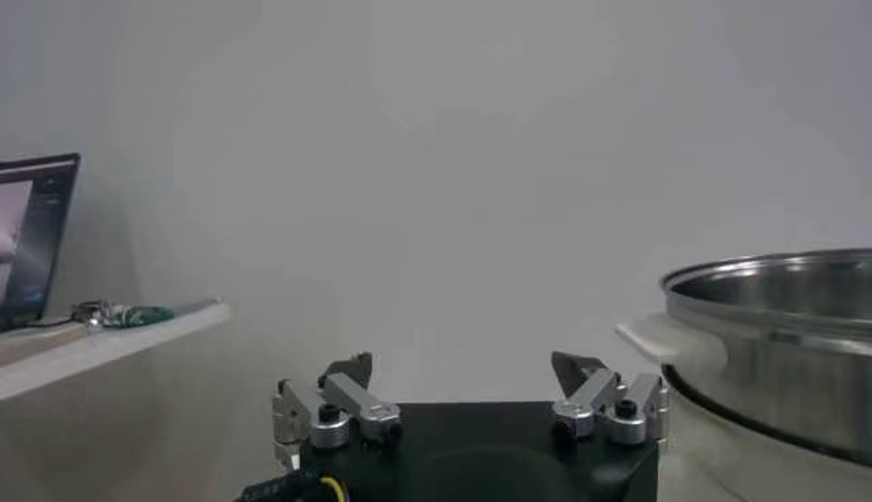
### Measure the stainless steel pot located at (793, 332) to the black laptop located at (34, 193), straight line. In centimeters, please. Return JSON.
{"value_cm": 89.1}

